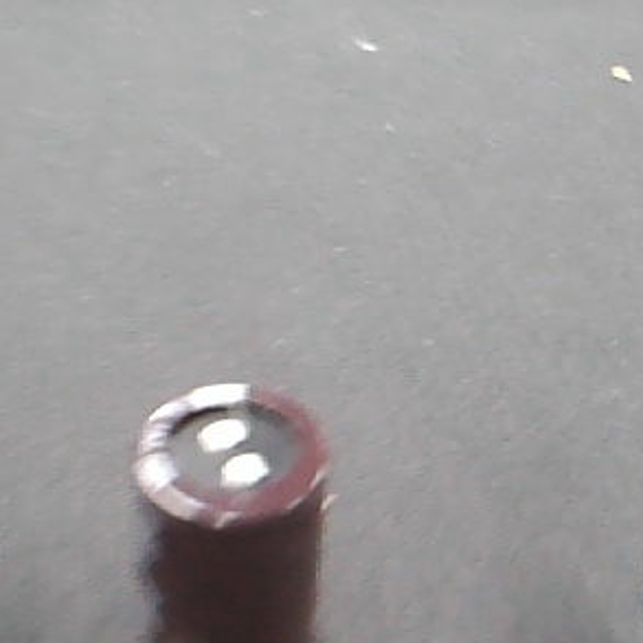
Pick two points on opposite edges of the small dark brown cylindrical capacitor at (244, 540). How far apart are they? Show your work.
Actual size ≈ 2.5 cm
Endpoints: (150, 540), (319, 540)
Apparent size = 319 - 150 = 169 px
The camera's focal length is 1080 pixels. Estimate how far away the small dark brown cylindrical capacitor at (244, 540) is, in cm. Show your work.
Distance from the camera = focal length * actual size / apparent size = 1080 * 2.5 / 169 = 16.0 cm
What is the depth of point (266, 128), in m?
0.359
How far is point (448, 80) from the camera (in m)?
0.407
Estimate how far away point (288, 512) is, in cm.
14.8
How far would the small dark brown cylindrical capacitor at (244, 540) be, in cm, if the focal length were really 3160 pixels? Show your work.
Distance from the camera = focal length * actual size / apparent size = 3160 * 2.5 / 169 = 46.7 cm
